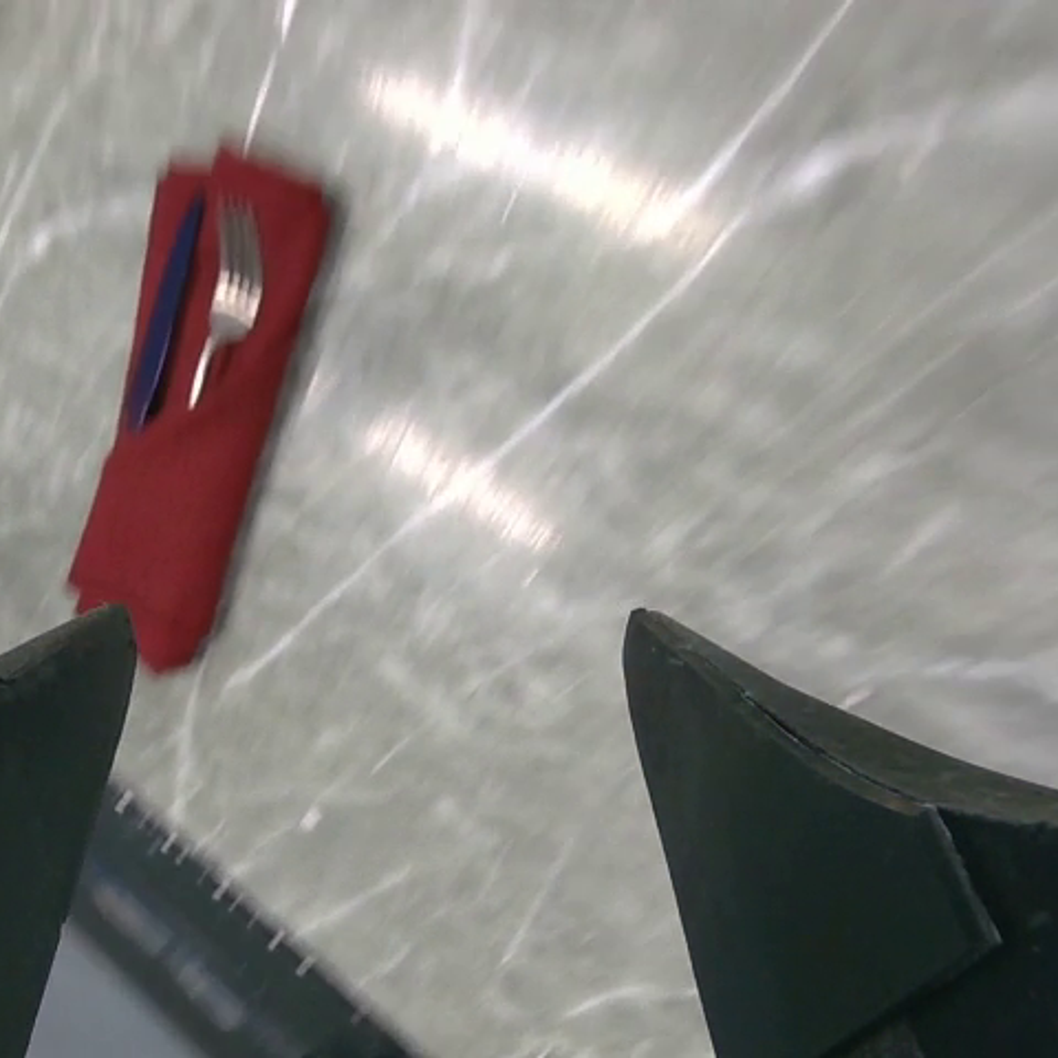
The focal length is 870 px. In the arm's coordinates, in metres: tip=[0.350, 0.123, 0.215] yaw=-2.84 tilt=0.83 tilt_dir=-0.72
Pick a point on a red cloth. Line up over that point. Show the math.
Red cloth: pixel (175, 483)
Going straight down, the gripper lands at: (678, 478)
Error right in the image ≈ -0.231 m
Error up in the image ≈ -0.014 m
Image right, in the arm's axes = (cos(yaw), sin(yaw)) = (cos(-2.84), sin(-2.84)) = (-0.955, -0.297)
Image up, in the arm's axes = (-sin(yaw), cos(yaw)) = (0.297, -0.955)
Move = error right * image right + error up * image up = -0.231 * (-0.955, -0.297) + (-0.014) * (0.297, -0.955) = (0.216, 0.082) m
Goal = tip + move = (0.350, 0.123) + (0.216, 0.082) = (0.566, 0.205) m
Distance to move = sqrt(0.216^2 + 0.082^2) = 0.231 m
Lined up to begin with (within 0.02 m)? 0.231 >= 0.02, so no
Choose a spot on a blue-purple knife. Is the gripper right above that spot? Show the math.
Blue-purple knife: pixel (184, 247)
Going straight down, the gripper lands at: (678, 478)
Error right in the image ≈ -0.223 m
Error up in the image ≈ 0.097 m
Image right, in the arm's axes = (cos(yaw), sin(yaw)) = (cos(-2.84), sin(-2.84)) = (-0.955, -0.297)
Image up, in the arm's axes = (-sin(yaw), cos(yaw)) = (0.297, -0.955)
Move = error right * image right + error up * image up = -0.223 * (-0.955, -0.297) + 0.097 * (0.297, -0.955) = (0.242, -0.026) m
Goal = tip + move = (0.350, 0.123) + (0.242, -0.026) = (0.592, 0.097) m
Distance to move = sqrt(0.242^2 + (-0.026)^2) = 0.243 m
Lined up (within 0.02 m)? 0.243 >= 0.02, so no
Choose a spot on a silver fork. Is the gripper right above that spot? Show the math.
Silver fork: pixel (239, 292)
Going straight down, the gripper lands at: (678, 478)
Error right in the image ≈ -0.192 m
Error up in the image ≈ 0.076 m
Image right, in the arm's axes = (cos(yaw), sin(yaw)) = (cos(-2.84), sin(-2.84)) = (-0.955, -0.297)
Image up, in the arm's axes = (-sin(yaw), cos(yaw)) = (0.297, -0.955)
Move = error right * image right + error up * image up = -0.192 * (-0.955, -0.297) + 0.076 * (0.297, -0.955) = (0.206, -0.016) m
Goal = tip + move = (0.350, 0.123) + (0.206, -0.016) = (0.556, 0.107) m
Distance to move = sqrt(0.206^2 + (-0.016)^2) = 0.207 m
Lined up (within 0.02 m)? 0.207 >= 0.02, so no
